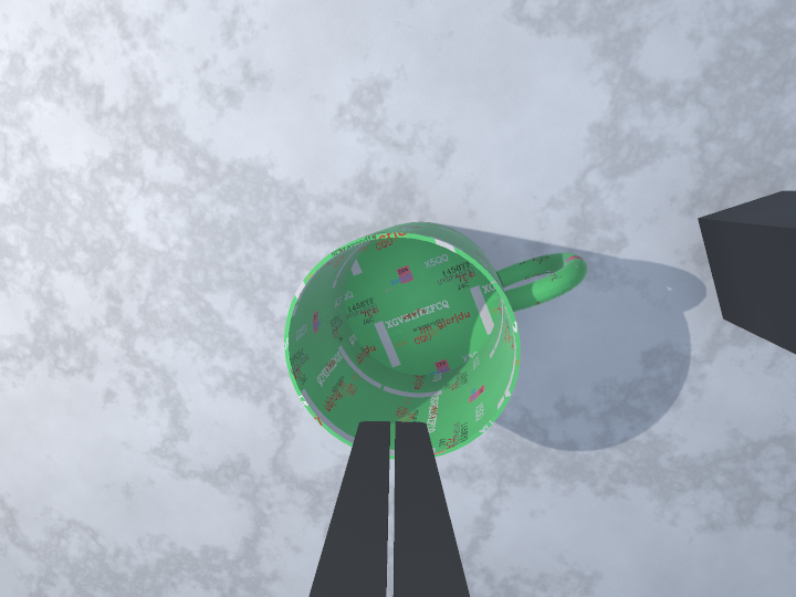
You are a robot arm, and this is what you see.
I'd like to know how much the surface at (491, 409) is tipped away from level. Approximately 89 degrees
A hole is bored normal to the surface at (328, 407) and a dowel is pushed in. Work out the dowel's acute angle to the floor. Approximately 0 degrees
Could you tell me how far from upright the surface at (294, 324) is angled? Approximately 1 degree
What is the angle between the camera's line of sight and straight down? Approximately 15 degrees
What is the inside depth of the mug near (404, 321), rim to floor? Approximately 9 centimetres
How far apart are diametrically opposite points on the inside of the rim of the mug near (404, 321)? Approximately 9 centimetres
